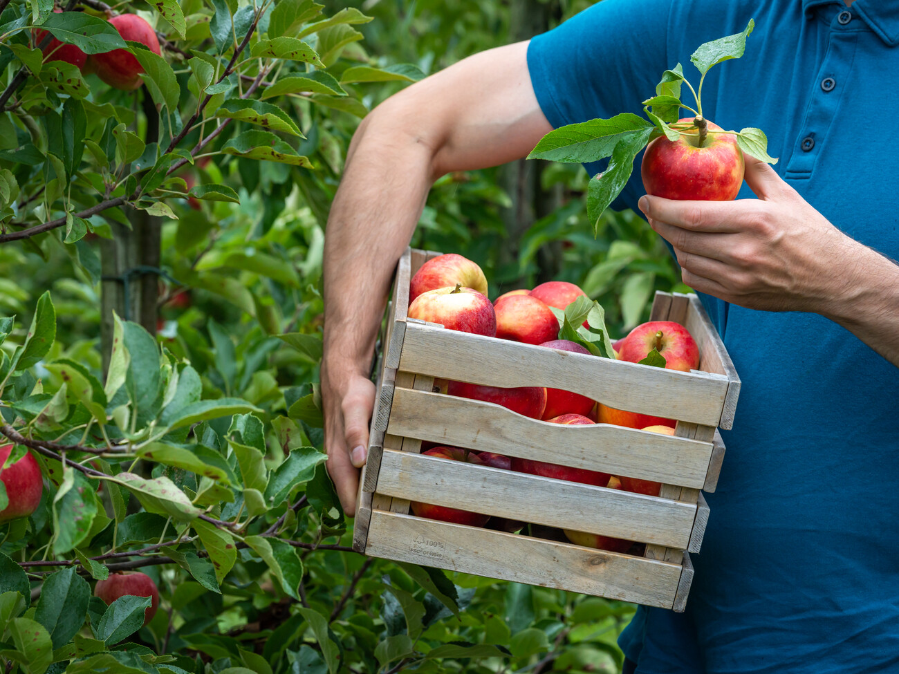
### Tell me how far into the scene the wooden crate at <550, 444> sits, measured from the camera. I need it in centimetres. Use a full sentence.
The z-distance from the camera to the wooden crate at <550, 444> is 92.1 cm.

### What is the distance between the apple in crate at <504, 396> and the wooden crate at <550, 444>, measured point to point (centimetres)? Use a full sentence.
A straight line from the apple in crate at <504, 396> to the wooden crate at <550, 444> would be 5.7 cm long.

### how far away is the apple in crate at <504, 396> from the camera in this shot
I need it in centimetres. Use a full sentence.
The camera depth at the apple in crate at <504, 396> is 95.2 cm.

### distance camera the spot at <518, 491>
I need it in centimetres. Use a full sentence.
Relative to the camera, the spot at <518, 491> sits at a depth of 93.6 cm.

